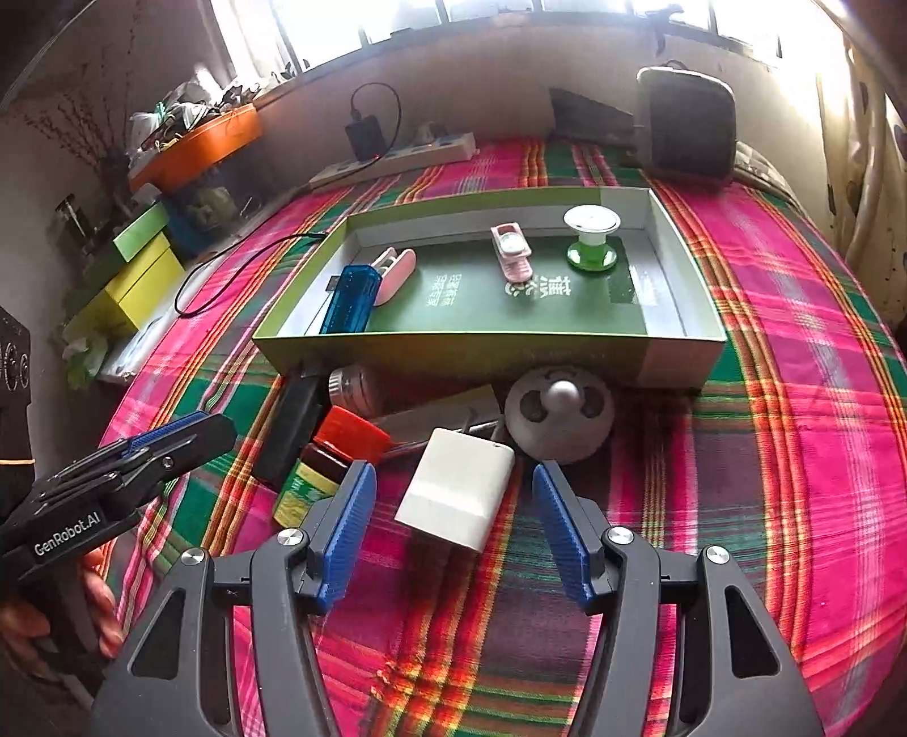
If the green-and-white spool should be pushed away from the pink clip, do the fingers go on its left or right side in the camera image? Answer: left
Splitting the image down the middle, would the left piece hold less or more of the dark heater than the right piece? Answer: less
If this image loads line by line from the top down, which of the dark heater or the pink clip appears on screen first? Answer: the dark heater
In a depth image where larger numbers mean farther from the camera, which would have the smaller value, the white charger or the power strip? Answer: the white charger
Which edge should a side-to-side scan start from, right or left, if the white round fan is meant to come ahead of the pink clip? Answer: right
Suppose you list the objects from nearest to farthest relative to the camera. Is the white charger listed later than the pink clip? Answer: no
